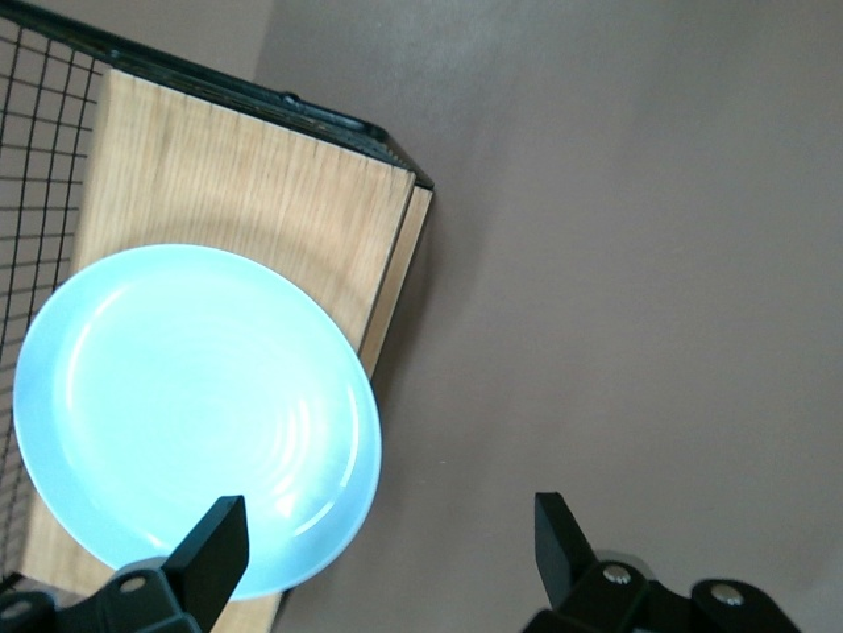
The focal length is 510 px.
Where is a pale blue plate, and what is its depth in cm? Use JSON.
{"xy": [182, 379], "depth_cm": 26.0}
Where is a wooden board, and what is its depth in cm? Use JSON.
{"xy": [186, 170], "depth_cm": 24.1}
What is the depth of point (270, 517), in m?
0.272
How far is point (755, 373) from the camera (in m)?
0.399
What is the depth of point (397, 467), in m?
0.440
